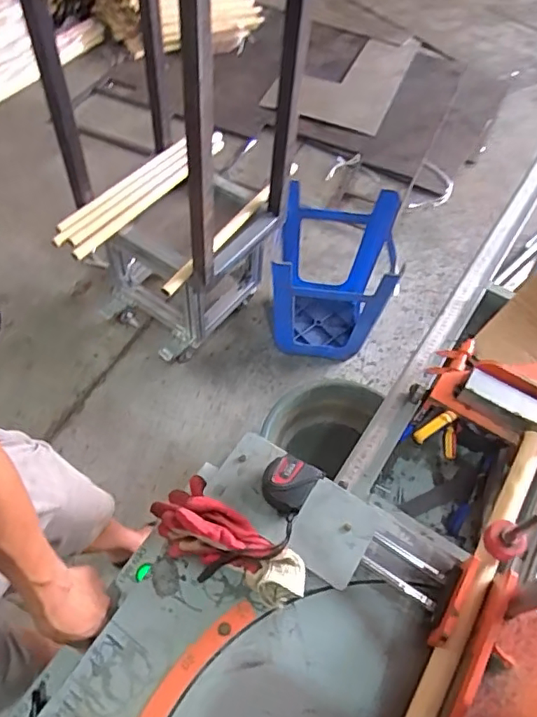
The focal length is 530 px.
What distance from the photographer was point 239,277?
163.2 centimetres

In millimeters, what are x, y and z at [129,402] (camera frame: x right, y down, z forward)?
(-409, 129, 1554)

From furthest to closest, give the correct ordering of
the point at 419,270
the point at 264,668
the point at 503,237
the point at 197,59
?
1. the point at 419,270
2. the point at 503,237
3. the point at 197,59
4. the point at 264,668

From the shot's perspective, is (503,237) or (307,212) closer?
(503,237)

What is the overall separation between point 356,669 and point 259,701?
0.111 metres

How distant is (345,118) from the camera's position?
2675 millimetres

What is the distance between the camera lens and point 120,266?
1592 mm

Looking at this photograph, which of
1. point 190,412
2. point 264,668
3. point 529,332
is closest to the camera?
point 264,668

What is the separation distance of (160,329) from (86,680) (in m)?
1.215

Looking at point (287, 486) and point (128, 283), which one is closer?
point (287, 486)

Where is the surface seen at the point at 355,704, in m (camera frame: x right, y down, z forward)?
(0.092, 0.366, 0.575)

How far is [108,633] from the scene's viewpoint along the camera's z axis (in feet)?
1.981

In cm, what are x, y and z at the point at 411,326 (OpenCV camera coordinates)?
(47.5, -10.6, 177.9)

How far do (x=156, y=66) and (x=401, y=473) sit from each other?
110.0 cm

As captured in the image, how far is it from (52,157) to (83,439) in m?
1.502

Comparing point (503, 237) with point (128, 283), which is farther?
point (128, 283)

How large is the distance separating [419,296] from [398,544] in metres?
1.327

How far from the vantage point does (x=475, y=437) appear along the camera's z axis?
87.4cm

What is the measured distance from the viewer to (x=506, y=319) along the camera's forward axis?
995 millimetres

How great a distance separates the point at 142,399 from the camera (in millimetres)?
1588

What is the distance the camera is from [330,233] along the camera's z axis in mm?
2005

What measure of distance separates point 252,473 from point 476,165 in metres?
2.195

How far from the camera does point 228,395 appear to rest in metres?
1.588
